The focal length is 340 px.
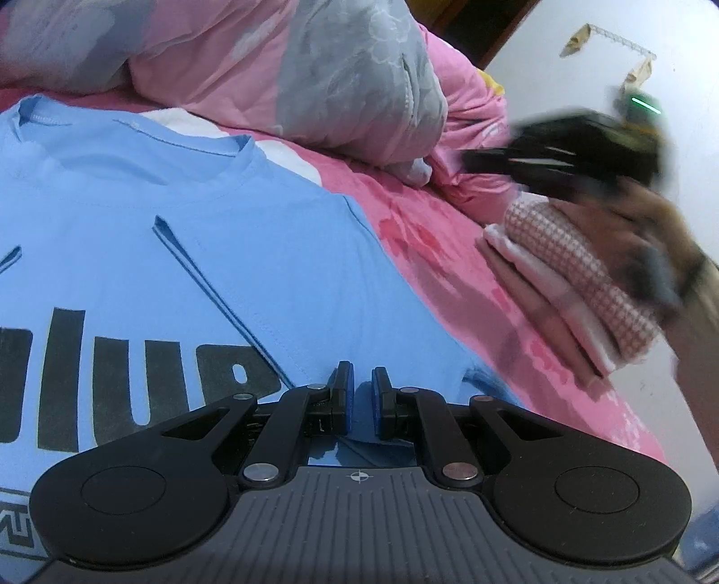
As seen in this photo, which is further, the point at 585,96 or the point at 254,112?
the point at 585,96

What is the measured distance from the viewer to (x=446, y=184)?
0.603 m

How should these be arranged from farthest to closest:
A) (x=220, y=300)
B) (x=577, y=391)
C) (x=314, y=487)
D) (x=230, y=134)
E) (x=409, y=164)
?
(x=409, y=164) > (x=577, y=391) > (x=230, y=134) > (x=220, y=300) > (x=314, y=487)

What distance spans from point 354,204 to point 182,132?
0.169m

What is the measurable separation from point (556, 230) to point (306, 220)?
1.120ft

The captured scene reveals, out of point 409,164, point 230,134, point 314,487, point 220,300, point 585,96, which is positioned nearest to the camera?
point 314,487

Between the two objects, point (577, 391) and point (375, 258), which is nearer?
point (375, 258)

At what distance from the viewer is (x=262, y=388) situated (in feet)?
0.400

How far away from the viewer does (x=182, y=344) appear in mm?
113

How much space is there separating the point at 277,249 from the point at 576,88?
1.744 m

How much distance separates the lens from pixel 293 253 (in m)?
0.199

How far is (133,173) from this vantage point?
0.162m

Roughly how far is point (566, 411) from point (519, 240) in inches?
10.56

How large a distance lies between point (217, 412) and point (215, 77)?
1.010 feet

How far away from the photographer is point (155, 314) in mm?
114

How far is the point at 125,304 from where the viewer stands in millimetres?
108

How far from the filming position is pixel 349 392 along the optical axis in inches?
4.41

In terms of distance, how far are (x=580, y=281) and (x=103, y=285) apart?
464 millimetres

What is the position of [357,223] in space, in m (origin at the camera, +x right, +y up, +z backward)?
(-0.003, 0.059, -0.279)

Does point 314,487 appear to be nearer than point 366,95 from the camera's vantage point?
Yes

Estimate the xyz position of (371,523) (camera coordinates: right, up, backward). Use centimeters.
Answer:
(0.2, -4.0, -4.8)

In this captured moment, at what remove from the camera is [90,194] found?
0.129 m

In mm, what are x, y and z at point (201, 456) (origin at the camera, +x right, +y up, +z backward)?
(-35, -36, -61)
